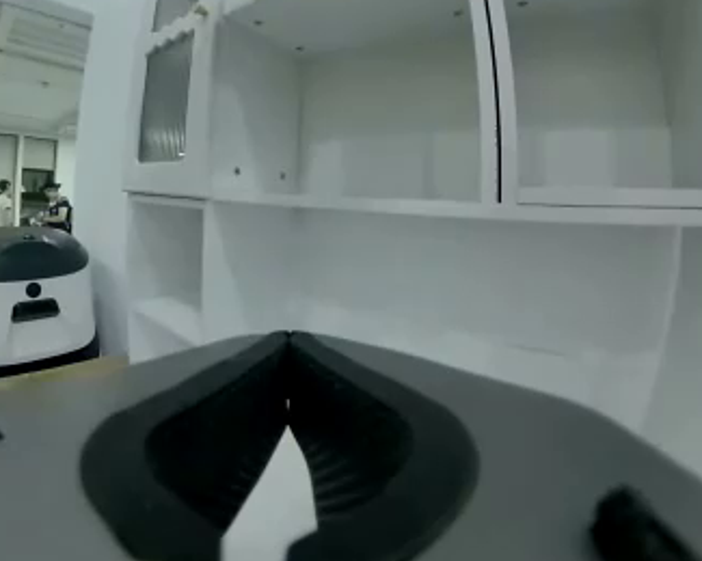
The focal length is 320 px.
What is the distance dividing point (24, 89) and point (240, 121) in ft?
12.98

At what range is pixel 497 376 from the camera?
58.9 cm

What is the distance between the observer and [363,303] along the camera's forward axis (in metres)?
0.67

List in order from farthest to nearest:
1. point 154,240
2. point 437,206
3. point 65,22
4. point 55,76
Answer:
point 55,76 > point 65,22 > point 154,240 > point 437,206

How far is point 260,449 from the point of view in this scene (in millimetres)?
109

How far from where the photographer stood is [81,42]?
1.54 meters

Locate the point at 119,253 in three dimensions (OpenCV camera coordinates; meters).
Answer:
(-0.910, -0.055, 1.116)

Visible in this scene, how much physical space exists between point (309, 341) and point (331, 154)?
0.58 m

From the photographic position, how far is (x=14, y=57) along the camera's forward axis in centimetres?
146.5

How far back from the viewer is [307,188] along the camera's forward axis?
2.175 feet

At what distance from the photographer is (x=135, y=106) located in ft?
1.70

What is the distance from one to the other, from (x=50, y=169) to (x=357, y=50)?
15.314 ft

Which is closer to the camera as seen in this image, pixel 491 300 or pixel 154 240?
pixel 491 300

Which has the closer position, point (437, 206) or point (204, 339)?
point (437, 206)

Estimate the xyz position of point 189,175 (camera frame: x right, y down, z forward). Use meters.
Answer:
(-0.262, -0.159, 0.465)

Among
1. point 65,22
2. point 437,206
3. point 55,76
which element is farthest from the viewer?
point 55,76

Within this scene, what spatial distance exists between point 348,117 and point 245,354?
0.59 m

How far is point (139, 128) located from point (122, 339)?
1.01 meters

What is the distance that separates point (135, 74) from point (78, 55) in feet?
8.78

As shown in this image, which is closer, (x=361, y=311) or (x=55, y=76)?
(x=361, y=311)

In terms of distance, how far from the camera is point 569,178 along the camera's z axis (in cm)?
46.8

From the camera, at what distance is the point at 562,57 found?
41.1 cm

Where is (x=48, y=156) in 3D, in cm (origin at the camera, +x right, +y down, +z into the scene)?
(-390.4, -133.2, 290.6)
